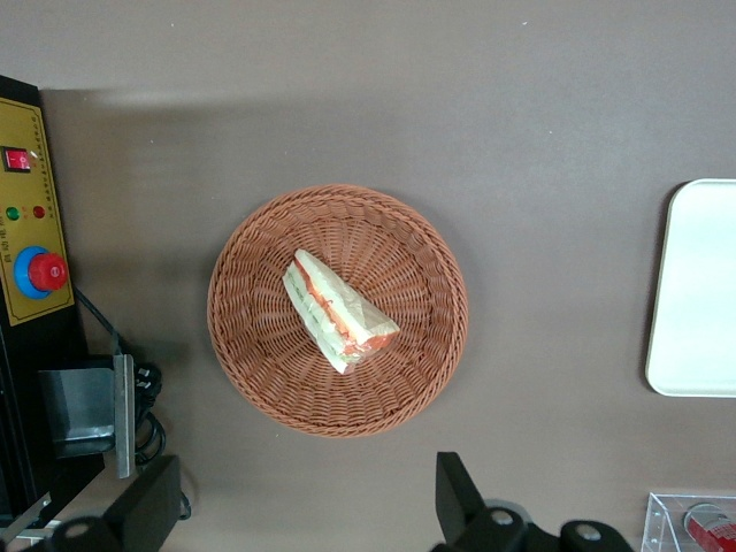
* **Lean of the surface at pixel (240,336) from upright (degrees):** 36
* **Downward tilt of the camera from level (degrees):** 80
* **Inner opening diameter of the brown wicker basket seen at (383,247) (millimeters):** 272
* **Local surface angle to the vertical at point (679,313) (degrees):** 89
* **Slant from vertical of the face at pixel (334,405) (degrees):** 38
